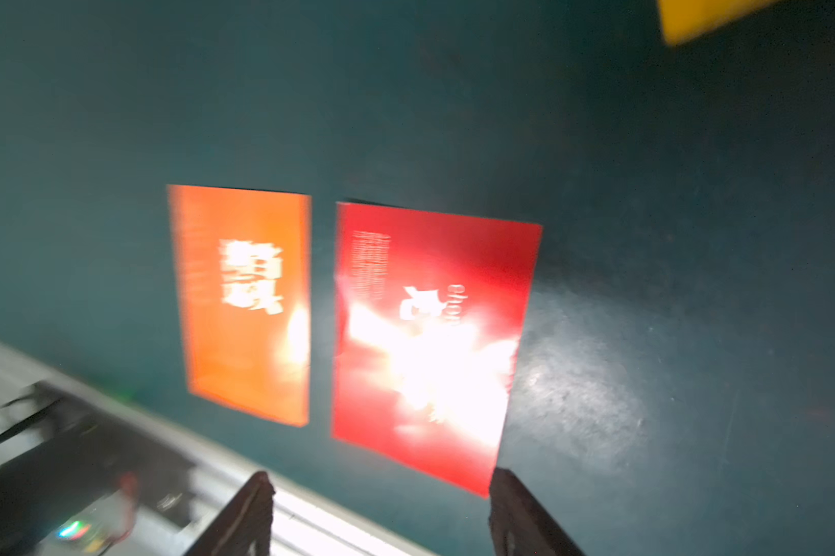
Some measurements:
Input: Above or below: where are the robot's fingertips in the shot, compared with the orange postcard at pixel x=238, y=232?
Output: below
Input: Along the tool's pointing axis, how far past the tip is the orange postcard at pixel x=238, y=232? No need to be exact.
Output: 6 inches
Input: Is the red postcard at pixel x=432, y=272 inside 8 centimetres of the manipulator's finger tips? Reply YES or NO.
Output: NO
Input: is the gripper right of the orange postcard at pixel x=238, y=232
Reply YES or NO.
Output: YES
